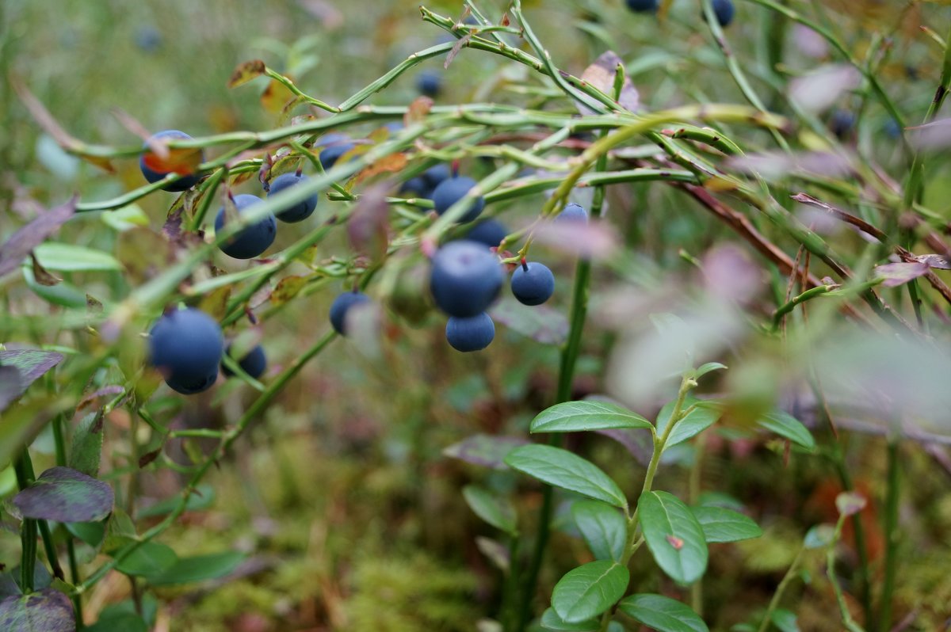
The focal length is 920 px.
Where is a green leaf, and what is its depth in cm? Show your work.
Location: (586, 417)
Opposite edges: (532, 420), (648, 421)
Apparent size = sqrt((648 - 532)**2 + (421 - 420)**2) = 116 px
Actual size ~ 1.6 cm
Distance = focal length * actual size / apparent size = 920 * 1.6 / 116 = 12.7 cm
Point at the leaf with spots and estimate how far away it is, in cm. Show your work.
Location: (65, 497)
Opposite edges: (13, 497), (112, 497)
Apparent size = 112 - 13 = 99 px
Actual size ~ 1.2 cm
Distance = focal length * actual size / apparent size = 920 * 1.2 / 99 = 11.2 cm
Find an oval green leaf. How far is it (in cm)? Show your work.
Location: (566, 472)
Opposite edges: (512, 451), (627, 499)
Apparent size = sqrt((627 - 512)**2 + (499 - 451)**2) = 125 px
Actual size ~ 1.8 cm
Distance = focal length * actual size / apparent size = 920 * 1.8 / 125 = 13.2 cm
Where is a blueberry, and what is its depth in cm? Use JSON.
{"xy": [186, 348], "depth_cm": 9.5}
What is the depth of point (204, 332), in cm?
9.6
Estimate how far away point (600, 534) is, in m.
0.14
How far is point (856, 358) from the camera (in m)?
0.08
